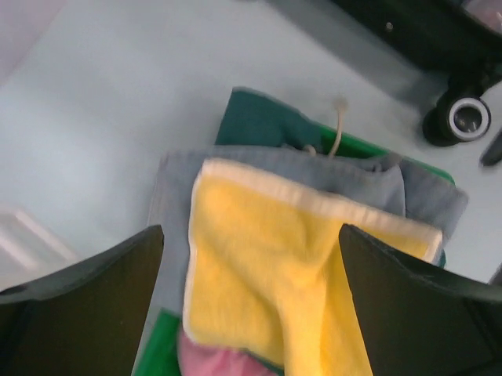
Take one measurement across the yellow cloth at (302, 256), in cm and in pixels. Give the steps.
Physical span: about 16.2 cm
Opposite edges: (267, 360), (324, 193)
Span in the image = sqrt((324 - 267)^2 + (360 - 193)^2) = 176 px
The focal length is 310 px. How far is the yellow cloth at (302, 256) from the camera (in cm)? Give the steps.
Distance = focal length * physical span / span in the image = 310 * 16.2 / 176 = 28.5 cm
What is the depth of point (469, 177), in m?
0.385
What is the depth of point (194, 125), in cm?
41.5
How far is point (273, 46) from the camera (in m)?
0.417
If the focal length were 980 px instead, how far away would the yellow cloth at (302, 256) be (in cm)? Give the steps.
Distance = focal length * physical span / span in the image = 980 * 16.2 / 176 = 90.2 cm
